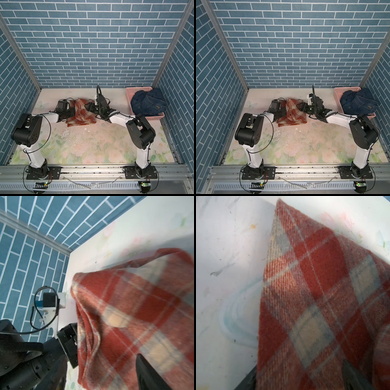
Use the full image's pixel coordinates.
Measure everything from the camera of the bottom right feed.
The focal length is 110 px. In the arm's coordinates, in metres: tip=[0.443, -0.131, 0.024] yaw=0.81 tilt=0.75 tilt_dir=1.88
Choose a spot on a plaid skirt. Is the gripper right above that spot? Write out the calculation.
Plaid skirt: at (319, 296)
Going straight down, the gripper lands at: (295, 357)
Gap right in the picture: about 0.020 m
Gap up in the picture: about 0.056 m
Picture right, in the arm's axes = (cos(yaw), sin(yaw)) = (cos(0.81), sin(0.81)) = (0.689, 0.724)
Picture up, in the arm's axes = (-sin(yaw), cos(yaw)) = (-0.724, 0.689)
Move = gap right * picture right + gap up * picture up = 0.020 * (0.689, 0.724) + 0.056 * (-0.724, 0.689) = (-0.027, 0.053) m
Target = tip + move = (0.443, -0.131) + (-0.027, 0.053) = (0.416, -0.078) m
Length of the move = sqrt((-0.027)^2 + 0.053^2) = 0.059 m
Lined up (within 0.02 m)? 0.059 >= 0.02, so no
